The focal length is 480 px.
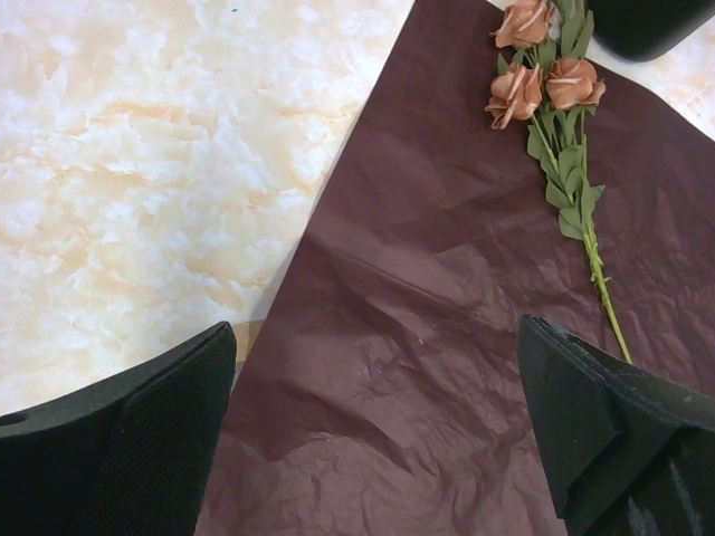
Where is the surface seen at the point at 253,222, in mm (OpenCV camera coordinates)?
(-74, -32, 350)

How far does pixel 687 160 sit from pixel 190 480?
1.638 ft

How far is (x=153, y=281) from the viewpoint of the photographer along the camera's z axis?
330 mm

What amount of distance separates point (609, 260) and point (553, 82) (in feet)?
0.515

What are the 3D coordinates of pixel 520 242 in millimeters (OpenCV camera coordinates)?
(133, -21, 389)

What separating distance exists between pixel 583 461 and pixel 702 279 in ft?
1.355

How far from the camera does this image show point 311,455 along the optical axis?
0.323m

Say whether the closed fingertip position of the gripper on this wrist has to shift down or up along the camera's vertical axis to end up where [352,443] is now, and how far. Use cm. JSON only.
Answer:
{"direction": "down", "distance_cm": 10.1}

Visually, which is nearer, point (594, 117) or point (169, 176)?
point (169, 176)

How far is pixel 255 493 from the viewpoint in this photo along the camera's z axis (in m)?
0.310

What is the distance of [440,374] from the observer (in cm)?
35.5

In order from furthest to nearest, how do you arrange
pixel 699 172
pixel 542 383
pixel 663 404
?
pixel 699 172, pixel 542 383, pixel 663 404

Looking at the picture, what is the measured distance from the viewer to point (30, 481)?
0.063 metres

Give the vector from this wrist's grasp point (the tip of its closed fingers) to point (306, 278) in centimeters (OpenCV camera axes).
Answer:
(-4.4, -1.2, 19.7)

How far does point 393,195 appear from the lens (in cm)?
37.2

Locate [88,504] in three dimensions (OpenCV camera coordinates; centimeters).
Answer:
(-4.1, 3.6, 7.5)

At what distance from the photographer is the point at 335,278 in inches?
13.83

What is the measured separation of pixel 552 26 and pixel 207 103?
1.011 feet

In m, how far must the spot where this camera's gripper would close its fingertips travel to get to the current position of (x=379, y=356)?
0.203

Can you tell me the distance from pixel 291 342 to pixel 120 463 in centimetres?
25.2

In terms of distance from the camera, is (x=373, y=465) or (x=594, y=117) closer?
(x=373, y=465)

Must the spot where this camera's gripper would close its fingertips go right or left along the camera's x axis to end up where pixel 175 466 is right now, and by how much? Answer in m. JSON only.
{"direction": "left", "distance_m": 0.047}

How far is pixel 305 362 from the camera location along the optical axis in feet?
1.095

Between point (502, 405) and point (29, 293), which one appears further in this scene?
point (502, 405)

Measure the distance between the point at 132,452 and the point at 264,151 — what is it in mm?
297

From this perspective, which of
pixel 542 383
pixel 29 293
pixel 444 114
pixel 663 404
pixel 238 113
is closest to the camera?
pixel 663 404

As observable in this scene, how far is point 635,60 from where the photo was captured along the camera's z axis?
43.4 cm
